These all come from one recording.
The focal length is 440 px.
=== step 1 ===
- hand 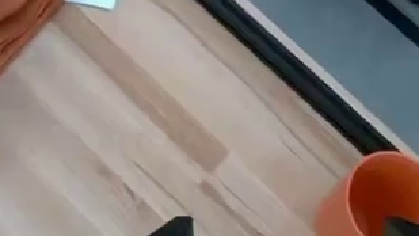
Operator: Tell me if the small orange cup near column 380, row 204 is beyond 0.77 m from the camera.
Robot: Nope.
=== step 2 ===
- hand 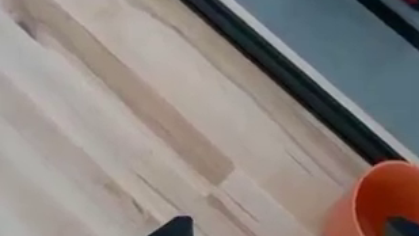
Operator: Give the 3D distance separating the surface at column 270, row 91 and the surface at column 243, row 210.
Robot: Roughly 0.129 m.
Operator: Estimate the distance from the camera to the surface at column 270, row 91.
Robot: It's 0.452 m away.
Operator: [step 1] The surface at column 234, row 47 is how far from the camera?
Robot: About 0.461 m.
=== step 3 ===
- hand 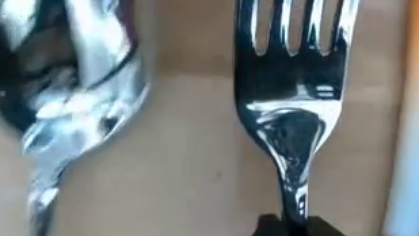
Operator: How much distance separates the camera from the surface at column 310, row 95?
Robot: It's roughly 0.098 m from the lens.
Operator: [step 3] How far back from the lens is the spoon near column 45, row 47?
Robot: Depth: 0.096 m.
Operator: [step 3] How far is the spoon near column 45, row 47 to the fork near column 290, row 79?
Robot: Around 0.052 m.
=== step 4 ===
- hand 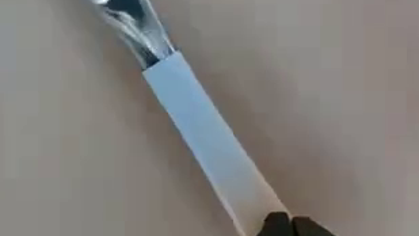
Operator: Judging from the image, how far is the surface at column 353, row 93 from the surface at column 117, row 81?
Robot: I'd say 0.048 m.
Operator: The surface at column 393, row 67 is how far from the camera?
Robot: Its depth is about 0.089 m.
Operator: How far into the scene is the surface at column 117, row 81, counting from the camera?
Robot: Approximately 0.092 m.
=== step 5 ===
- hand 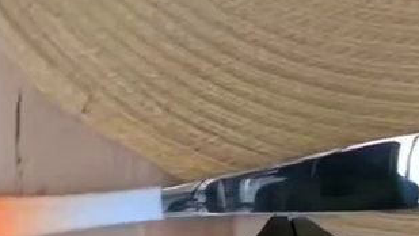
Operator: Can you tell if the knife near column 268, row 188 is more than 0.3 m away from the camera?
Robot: Nope.
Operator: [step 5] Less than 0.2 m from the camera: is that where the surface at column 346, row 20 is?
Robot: Yep.
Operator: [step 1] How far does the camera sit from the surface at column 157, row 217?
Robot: I'd estimate 0.381 m.
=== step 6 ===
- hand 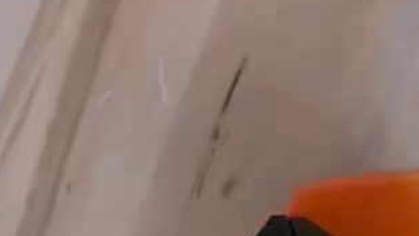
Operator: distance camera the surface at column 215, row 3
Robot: It's about 0.122 m away.
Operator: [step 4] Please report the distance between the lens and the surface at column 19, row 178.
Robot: Around 0.092 m.
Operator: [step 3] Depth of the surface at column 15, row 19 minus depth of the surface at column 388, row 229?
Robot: Depth difference is -0.023 m.
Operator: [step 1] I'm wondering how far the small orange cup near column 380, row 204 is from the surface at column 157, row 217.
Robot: About 0.194 m apart.
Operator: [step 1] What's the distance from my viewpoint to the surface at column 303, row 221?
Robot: It's 0.394 m away.
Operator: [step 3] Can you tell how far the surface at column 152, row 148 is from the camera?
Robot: Its depth is about 0.113 m.
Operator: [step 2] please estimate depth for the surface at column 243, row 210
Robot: Estimated at 0.395 m.
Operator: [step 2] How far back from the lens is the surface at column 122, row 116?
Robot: About 0.425 m from the camera.
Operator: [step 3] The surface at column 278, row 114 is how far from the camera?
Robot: Around 0.097 m.
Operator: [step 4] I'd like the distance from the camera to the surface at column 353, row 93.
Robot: I'd estimate 0.090 m.
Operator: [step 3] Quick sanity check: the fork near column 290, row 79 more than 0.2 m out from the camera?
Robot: Nope.
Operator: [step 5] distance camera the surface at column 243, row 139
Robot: That's 0.131 m.
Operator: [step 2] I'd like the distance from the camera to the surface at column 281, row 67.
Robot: I'd say 0.452 m.
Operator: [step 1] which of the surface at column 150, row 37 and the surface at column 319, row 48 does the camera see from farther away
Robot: The surface at column 319, row 48 is the more distant one.
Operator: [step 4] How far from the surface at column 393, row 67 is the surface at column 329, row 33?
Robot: It's about 0.015 m.
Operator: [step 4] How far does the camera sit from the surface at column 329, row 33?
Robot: Roughly 0.089 m from the viewpoint.
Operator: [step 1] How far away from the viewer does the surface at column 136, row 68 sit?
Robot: Estimated at 0.437 m.
